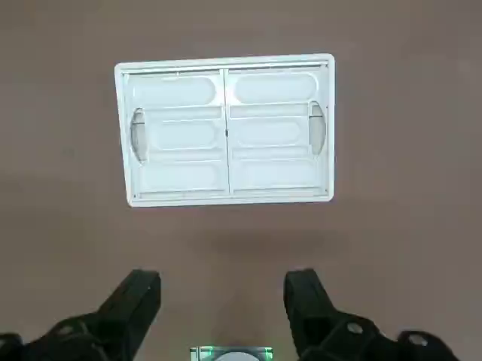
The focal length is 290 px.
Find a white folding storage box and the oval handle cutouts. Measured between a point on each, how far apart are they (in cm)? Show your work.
White folding storage box: pixel (224, 129), depth ≈ 57.6 cm
Oval handle cutouts: pixel (138, 134), depth ≈ 58.9 cm
Offset in the image plane ≈ 17.5 cm
Depth offset = 58.9 - 57.6 = 1.3 cm
Total distance = sqrt(offset in the image plane^2 + depth offset^2) = sqrt(17.5^2 + 1.3^2) = 17.5 cm
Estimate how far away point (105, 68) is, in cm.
59.1
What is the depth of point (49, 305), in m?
0.68
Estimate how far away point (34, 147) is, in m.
0.62
